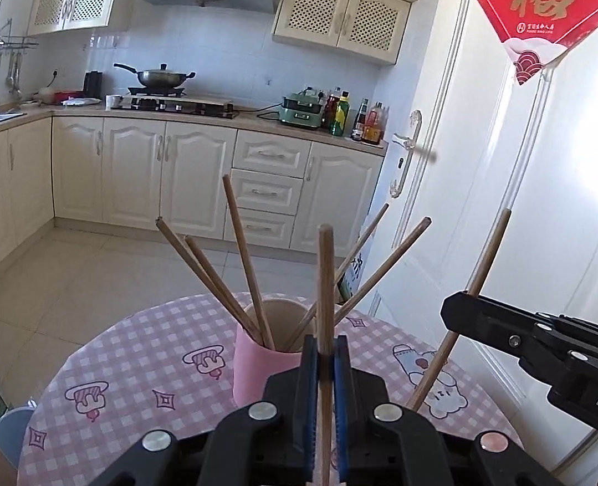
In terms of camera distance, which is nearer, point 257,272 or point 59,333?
point 59,333

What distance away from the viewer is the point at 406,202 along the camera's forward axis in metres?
0.859

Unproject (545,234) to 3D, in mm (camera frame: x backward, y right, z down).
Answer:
(-439, 387, -18)

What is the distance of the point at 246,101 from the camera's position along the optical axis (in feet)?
6.989

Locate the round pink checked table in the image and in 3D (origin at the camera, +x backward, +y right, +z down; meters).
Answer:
(129, 379), at (-0.323, -0.190, 0.146)

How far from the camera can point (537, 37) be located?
16.43 inches

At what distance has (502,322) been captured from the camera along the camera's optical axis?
0.400 ft

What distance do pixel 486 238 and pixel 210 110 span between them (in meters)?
1.688

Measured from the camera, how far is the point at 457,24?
0.647 metres

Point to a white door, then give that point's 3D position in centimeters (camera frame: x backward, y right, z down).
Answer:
(573, 196), at (-38.6, 40.4, -7.6)

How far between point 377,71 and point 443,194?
171.2cm

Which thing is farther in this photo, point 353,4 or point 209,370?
point 353,4

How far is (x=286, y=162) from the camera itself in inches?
71.03

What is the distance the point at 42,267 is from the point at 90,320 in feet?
1.824

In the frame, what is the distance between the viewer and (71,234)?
1817 mm

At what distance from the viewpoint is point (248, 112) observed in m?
2.079

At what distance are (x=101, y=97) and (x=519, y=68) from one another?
2465 mm

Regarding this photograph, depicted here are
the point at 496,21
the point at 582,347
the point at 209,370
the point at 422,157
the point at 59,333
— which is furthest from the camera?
the point at 59,333

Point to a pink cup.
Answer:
[257, 373]

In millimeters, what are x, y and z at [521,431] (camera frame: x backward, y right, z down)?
(-407, 357, 305)
